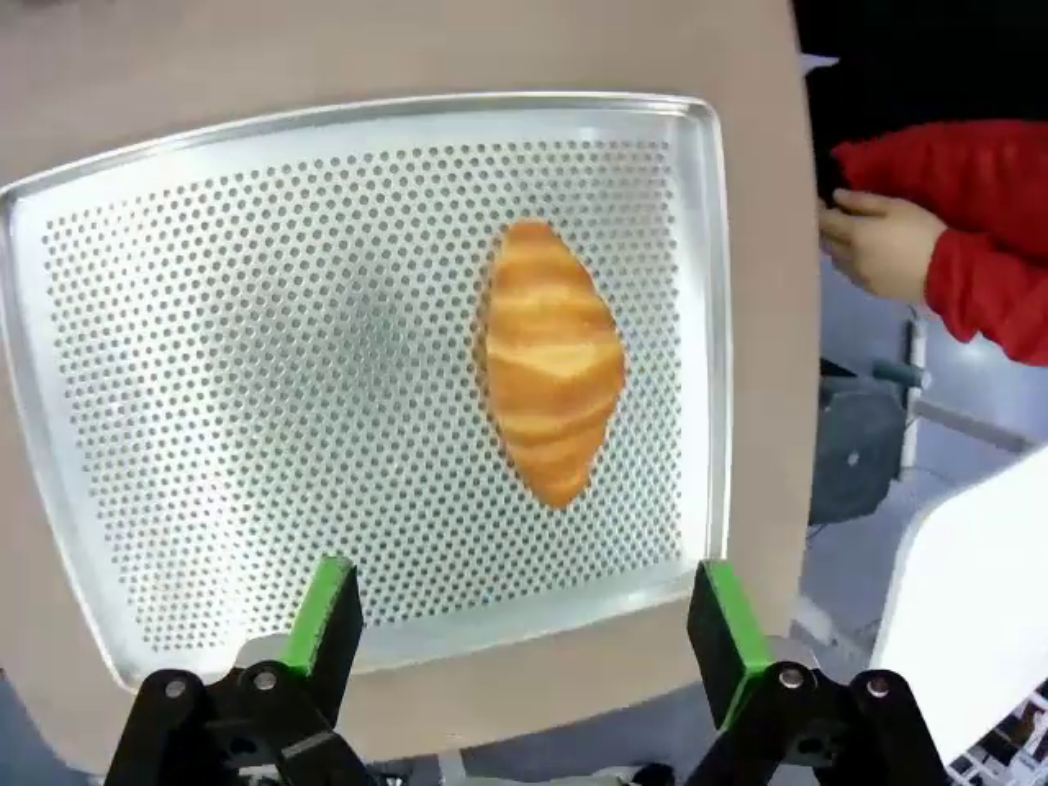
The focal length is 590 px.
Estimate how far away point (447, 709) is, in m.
0.36
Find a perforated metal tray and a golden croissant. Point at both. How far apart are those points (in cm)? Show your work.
Perforated metal tray: at (248, 328), depth ≈ 27.2 cm
Golden croissant: at (552, 362), depth ≈ 26.7 cm
Offset across the image ≈ 15.2 cm
Depth offset = 27.2 - 26.7 = 0.5 cm
Straight-line distance = sqrt(offset across the image^2 + depth offset^2) = sqrt(15.2^2 + 0.5^2) = 15.2 cm
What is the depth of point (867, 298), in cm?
146.6
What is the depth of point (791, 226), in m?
0.34
